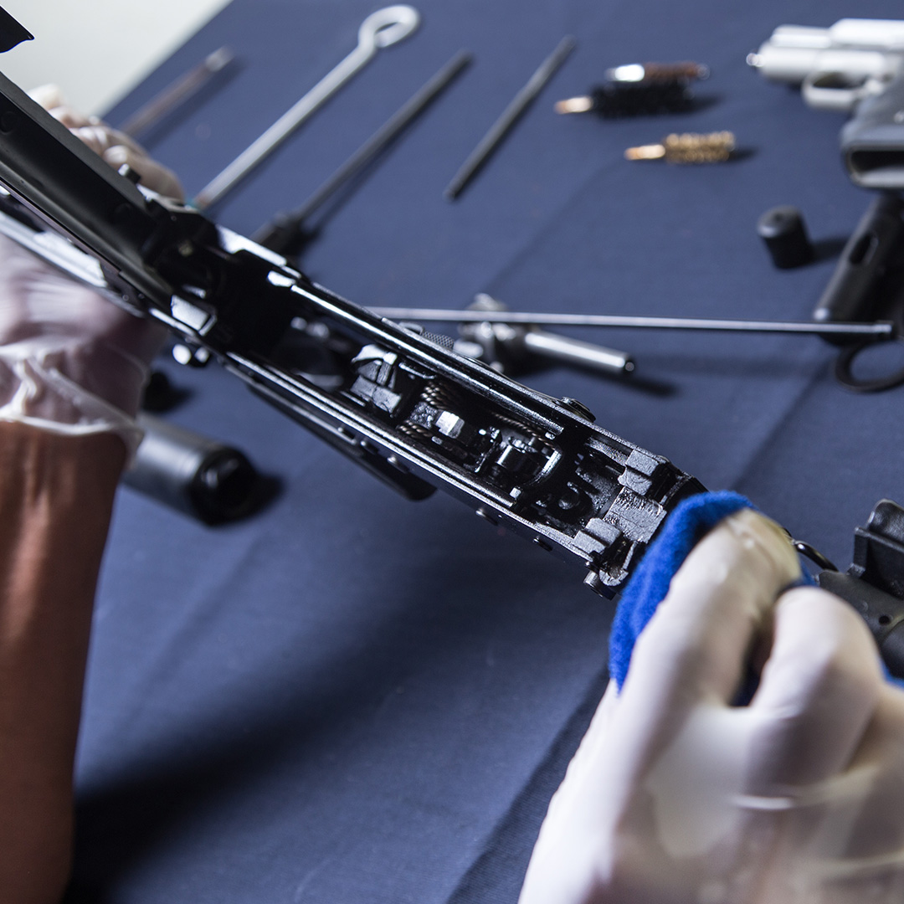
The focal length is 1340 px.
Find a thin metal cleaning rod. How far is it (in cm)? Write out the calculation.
Position in the image: (623, 322)
Endpoints: (373, 311), (894, 329)
Apparent size = √((894 − 373)² + (329 − 311)²) = 521 px
Actual size ≈ 28.8 cm
Distance from the camera = focal length × actual size / apparent size = 1340 × 28.8 / 521 = 74.1 cm
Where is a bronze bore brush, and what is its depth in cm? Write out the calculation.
Position in the image: (687, 148)
Endpoints: (624, 154), (734, 145)
Apparent size = √((734 − 624)² + (154 − 145)²) = 110 px
Actual size ≈ 6.8 cm
Distance from the camera = focal length × actual size / apparent size = 1340 × 6.8 / 110 = 82.8 cm
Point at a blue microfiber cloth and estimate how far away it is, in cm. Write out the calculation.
Position in the image: (664, 571)
Endpoints: (609, 674), (723, 490)
Apparent size = √((723 − 609)² + (674 − 490)²) = 216 px
Actual size ≈ 8.2 cm
Distance from the camera = focal length × actual size / apparent size = 1340 × 8.2 / 216 = 50.9 cm
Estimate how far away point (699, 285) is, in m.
0.774
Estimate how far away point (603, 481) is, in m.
0.556
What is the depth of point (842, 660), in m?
0.472
